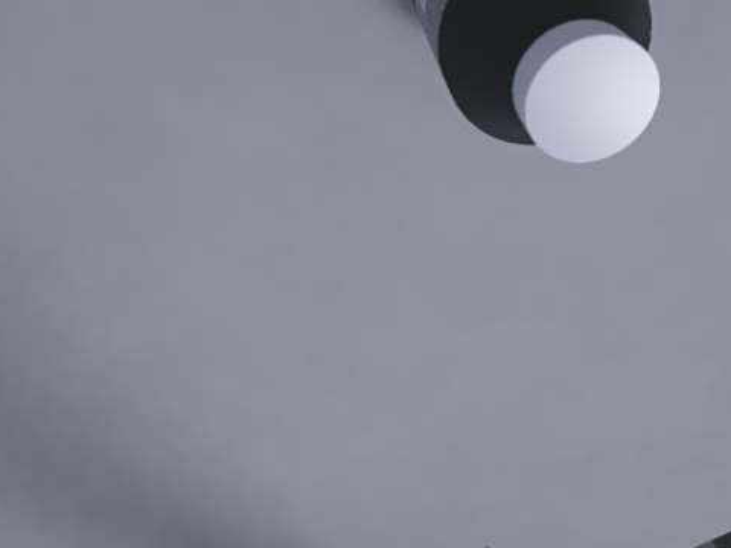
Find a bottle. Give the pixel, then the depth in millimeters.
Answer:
(547, 70), 166 millimeters

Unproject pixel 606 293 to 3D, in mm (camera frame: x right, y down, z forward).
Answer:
(116, 9, 365)

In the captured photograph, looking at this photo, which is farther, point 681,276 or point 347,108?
point 681,276

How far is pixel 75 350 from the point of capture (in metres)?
0.368

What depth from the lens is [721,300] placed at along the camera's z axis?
0.370m

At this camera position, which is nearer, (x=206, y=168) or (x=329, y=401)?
(x=206, y=168)

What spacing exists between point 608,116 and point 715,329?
247 mm

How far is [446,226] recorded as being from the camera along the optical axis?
339 mm

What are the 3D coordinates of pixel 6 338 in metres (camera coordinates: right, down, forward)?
(-0.180, 0.033, 0.362)

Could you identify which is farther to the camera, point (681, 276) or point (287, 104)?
point (681, 276)

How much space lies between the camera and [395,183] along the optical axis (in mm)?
326

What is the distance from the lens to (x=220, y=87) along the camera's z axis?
29.8cm

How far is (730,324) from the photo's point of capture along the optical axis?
37.9 cm

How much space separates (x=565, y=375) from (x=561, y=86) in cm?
25.1

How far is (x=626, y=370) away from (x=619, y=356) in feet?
0.036

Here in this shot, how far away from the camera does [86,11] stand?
0.915ft

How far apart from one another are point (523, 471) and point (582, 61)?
31.3cm

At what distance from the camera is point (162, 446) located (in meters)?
0.408
